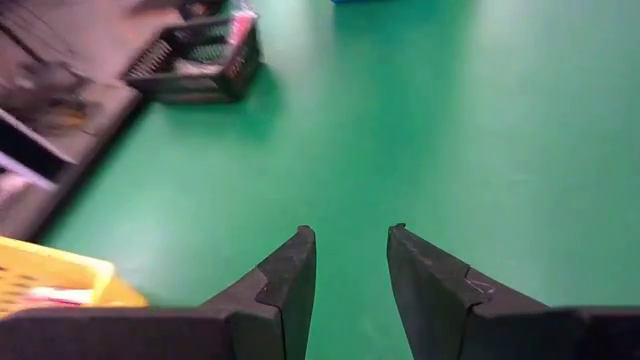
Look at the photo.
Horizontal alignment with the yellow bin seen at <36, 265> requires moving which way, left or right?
left

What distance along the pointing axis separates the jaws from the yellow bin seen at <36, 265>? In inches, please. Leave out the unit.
5

